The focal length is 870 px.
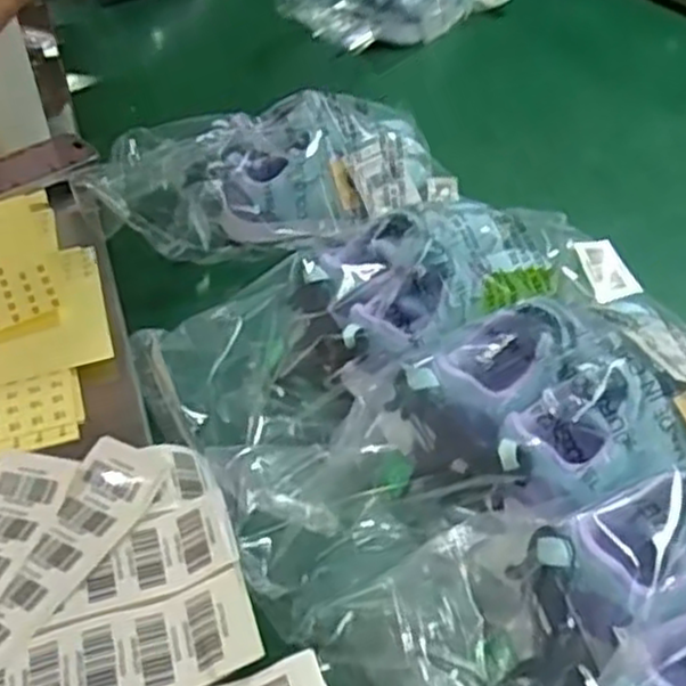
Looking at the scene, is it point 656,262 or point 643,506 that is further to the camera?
point 656,262

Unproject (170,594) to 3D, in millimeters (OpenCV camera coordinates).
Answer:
(-87, 125, 439)

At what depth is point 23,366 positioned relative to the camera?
57.0 cm

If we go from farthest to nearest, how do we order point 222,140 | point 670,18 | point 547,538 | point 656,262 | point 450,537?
point 670,18, point 222,140, point 656,262, point 450,537, point 547,538

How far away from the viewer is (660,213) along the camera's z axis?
0.717 metres

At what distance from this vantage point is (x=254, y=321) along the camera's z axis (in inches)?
23.41

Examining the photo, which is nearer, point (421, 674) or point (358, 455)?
point (421, 674)

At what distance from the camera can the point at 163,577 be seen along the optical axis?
45.0 cm

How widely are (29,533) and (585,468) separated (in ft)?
0.973

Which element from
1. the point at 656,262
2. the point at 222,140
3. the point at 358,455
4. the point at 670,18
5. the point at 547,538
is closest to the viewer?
the point at 547,538

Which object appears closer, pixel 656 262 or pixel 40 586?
pixel 40 586

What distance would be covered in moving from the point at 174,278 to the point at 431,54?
0.517 m

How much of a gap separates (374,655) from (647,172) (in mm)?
525

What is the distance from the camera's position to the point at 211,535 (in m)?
0.457

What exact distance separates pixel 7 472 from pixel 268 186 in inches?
12.79

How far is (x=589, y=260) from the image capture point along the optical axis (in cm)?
56.4

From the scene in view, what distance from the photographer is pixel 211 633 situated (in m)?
0.415

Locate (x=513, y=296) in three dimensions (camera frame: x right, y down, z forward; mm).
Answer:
(107, -29, 552)

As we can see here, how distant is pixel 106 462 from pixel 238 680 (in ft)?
0.515

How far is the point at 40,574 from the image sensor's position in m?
0.448

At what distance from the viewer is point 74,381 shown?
1.887ft

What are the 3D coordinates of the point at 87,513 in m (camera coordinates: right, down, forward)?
(-0.141, 0.094, 0.478)

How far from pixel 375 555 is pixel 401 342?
0.139 m
